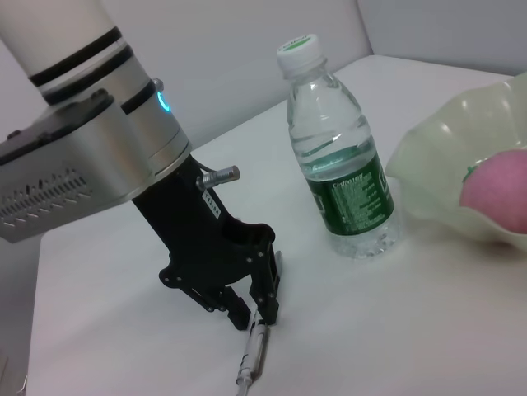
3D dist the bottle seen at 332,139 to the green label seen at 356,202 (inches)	2.1
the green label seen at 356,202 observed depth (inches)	14.8
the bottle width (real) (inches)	2.2
